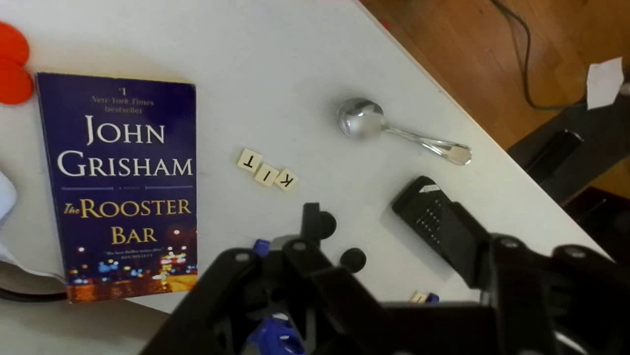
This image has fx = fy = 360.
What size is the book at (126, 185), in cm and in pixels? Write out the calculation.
True span ≈ 18.5 cm
Edge pixels: (114, 78), (139, 295)
Apparent span = √((139 − 114)² + (295 − 78)²) = 218 px
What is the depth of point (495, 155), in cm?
43.8
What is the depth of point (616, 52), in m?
1.276
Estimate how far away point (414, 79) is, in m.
0.369
